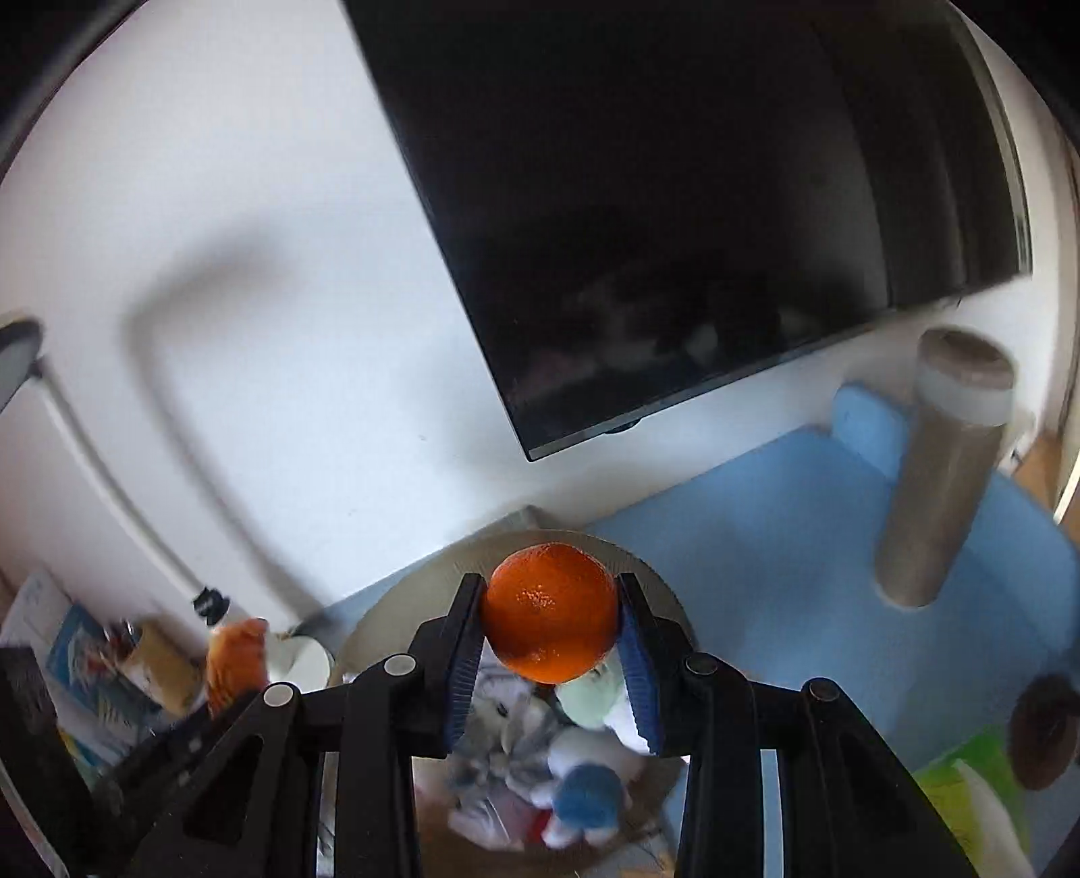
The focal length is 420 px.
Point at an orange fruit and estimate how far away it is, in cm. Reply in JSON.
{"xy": [549, 608], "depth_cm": 9.8}
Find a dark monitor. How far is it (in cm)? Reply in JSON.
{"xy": [669, 199], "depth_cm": 18.6}
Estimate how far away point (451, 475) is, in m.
0.368
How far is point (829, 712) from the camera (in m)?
0.055
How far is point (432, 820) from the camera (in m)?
0.193
